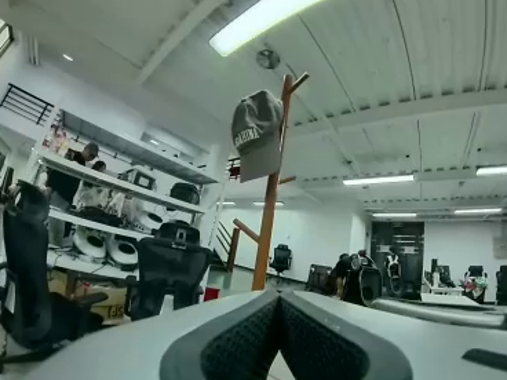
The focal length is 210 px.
The cap at pixel <258, 119> appears at a camera distance of 49.4 centimetres.
The cap at pixel <258, 119> is roughly 11.2 centimetres across.
